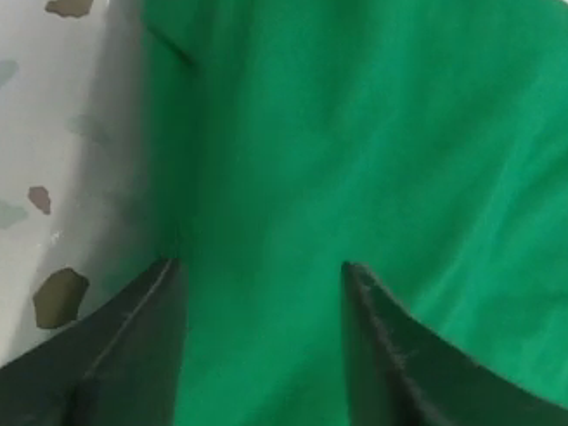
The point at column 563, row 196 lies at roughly 24.7 centimeters from the camera.
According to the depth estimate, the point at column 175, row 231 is 18.4 centimeters from the camera.
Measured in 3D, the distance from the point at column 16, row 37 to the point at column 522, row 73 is 15.7 centimeters.
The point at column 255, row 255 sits 18.7 centimeters from the camera.
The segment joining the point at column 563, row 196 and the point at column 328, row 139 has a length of 10.9 centimeters.
